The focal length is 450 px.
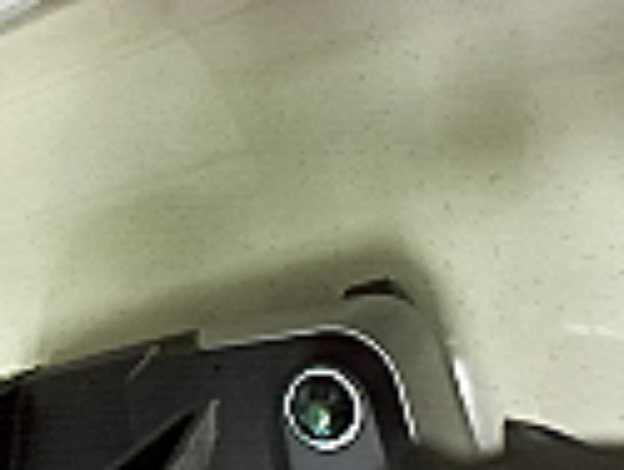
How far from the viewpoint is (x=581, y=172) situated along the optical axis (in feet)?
1.745

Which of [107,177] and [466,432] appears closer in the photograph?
[466,432]

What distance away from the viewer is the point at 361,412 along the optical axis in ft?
0.971

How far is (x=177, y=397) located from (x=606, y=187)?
0.501 m

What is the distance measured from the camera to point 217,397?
0.343 metres

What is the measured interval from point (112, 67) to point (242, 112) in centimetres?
27.8

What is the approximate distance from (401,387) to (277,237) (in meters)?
0.378

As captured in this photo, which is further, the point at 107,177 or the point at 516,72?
the point at 107,177

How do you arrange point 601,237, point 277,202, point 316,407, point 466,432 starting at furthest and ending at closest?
point 277,202
point 601,237
point 466,432
point 316,407

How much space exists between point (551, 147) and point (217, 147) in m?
0.456

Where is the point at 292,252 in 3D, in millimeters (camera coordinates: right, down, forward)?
(-29, 24, 635)

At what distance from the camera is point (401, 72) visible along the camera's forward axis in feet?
2.025

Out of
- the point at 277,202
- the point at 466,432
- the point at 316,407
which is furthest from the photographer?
the point at 277,202

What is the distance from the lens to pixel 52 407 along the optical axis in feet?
1.490

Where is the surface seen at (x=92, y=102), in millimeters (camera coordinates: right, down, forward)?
(-391, -236, 782)

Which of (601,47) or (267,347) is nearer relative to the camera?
(267,347)

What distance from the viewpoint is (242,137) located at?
68.4 centimetres

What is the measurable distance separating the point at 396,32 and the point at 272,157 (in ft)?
0.797

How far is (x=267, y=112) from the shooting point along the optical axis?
67.5cm

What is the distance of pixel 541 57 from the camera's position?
0.567 meters

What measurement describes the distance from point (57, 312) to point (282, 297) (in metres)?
0.420

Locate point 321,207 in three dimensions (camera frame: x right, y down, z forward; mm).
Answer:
(13, -39, 630)

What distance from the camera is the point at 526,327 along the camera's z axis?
52.3cm
